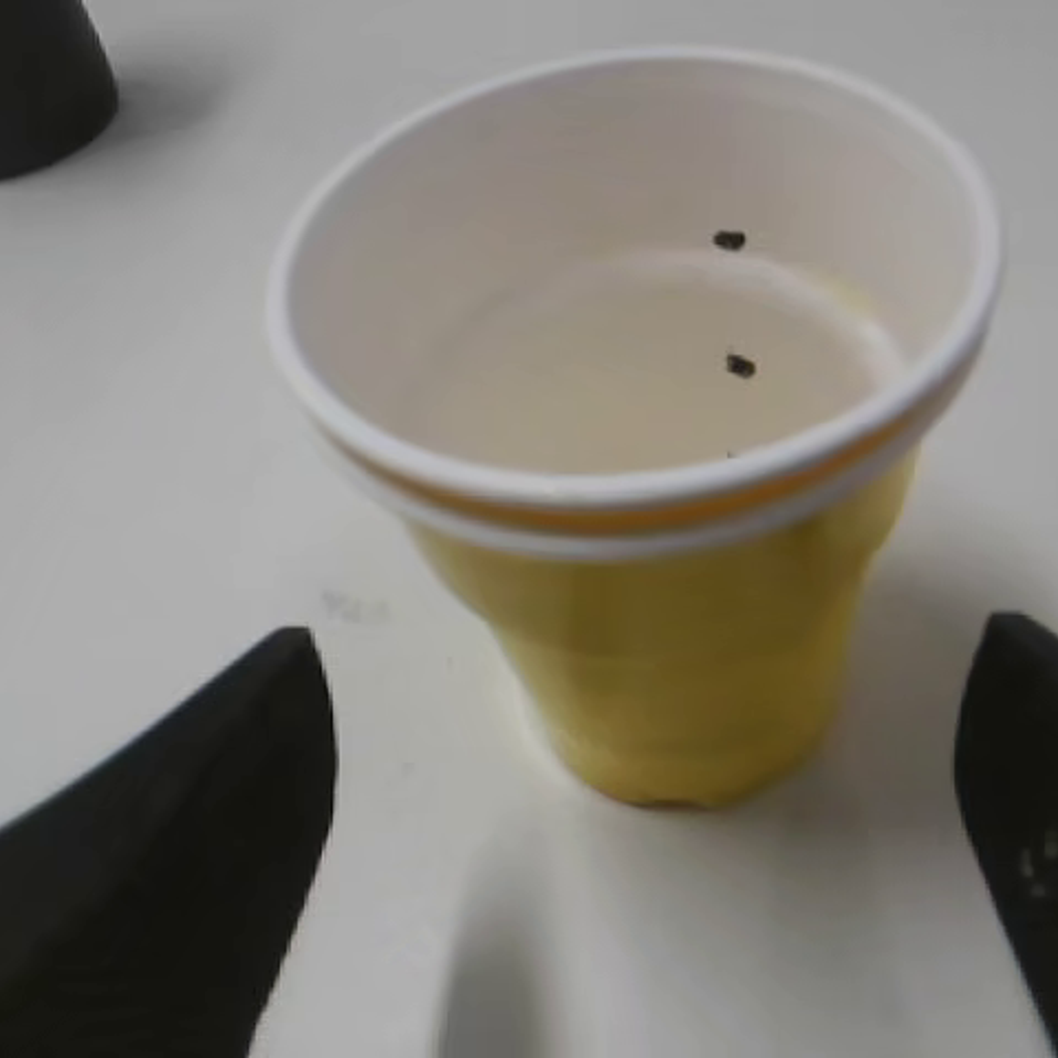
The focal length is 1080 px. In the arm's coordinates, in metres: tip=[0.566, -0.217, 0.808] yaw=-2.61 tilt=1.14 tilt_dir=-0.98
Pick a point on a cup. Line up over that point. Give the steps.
Cup: pixel (635, 318)
Spot straight below the gripper: (651, 716)
Error right in the image: about 0.001 m
Error up in the image: about 0.048 m
Image right, in the arm's axes = (cos(yaw), sin(yaw)) = (cos(-2.61), sin(-2.61)) = (-0.862, -0.507)
Image up, in the arm's axes = (-sin(yaw), cos(yaw)) = (0.507, -0.862)
Move = error right * image right + error up * image up = 0.001 * (-0.862, -0.507) + 0.048 * (0.507, -0.862) = (0.023, -0.042) m
Goal = tip + move = (0.566, -0.217) + (0.023, -0.042) = (0.589, -0.259) m
Length of the move = sqrt(0.023^2 + (-0.042)^2) = 0.048 m
Lined up to begin with (within 0.02 m)? 0.048 >= 0.02, so no
